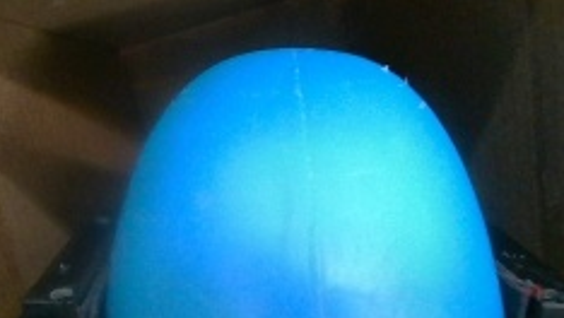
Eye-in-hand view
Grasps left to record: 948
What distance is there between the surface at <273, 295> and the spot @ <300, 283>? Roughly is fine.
4 millimetres
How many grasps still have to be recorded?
There are 948 grasps left to record.
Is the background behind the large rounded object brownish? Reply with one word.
Yes
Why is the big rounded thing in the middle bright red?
It's blue, not red.
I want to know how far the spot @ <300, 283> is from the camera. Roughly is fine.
65 millimetres
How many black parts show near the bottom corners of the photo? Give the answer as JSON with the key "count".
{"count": 2}
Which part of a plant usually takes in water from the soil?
The roots
